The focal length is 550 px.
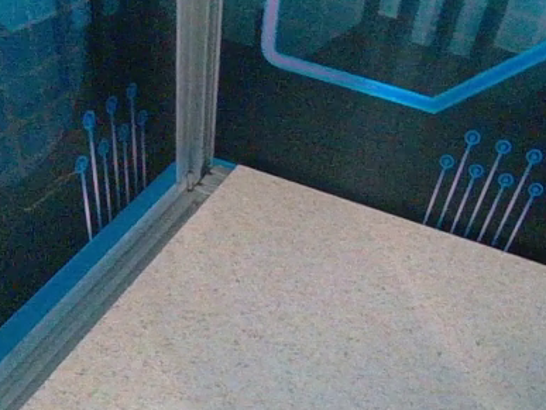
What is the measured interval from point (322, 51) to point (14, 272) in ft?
1.305

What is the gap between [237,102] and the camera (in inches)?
28.54

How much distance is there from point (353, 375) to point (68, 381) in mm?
243

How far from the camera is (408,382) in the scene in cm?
48.7

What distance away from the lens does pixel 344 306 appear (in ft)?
1.826

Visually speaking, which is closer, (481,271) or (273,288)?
(273,288)

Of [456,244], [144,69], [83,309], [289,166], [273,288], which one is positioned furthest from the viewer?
[289,166]

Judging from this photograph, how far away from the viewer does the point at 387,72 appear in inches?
24.86

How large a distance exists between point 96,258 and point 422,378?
35.1 centimetres

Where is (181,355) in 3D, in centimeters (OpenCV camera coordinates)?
(-8.1, 13.4, 48.7)

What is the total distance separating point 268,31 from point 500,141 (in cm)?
29.7

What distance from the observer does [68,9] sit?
47.0cm

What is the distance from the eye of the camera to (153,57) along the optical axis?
62.0cm

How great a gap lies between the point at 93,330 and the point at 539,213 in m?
0.518

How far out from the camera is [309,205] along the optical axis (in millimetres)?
696

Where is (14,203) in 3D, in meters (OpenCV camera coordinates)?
(-0.211, 0.000, 0.473)

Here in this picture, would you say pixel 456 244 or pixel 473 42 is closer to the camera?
pixel 473 42

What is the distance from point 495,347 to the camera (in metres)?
0.533

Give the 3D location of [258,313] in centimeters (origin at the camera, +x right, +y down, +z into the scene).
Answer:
(-1.3, 10.7, 53.7)

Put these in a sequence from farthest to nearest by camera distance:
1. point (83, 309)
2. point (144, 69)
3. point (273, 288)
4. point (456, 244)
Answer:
1. point (456, 244)
2. point (144, 69)
3. point (273, 288)
4. point (83, 309)

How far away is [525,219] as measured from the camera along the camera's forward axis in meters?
0.656

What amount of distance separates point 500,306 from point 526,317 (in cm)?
3.1

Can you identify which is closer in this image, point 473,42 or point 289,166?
point 473,42
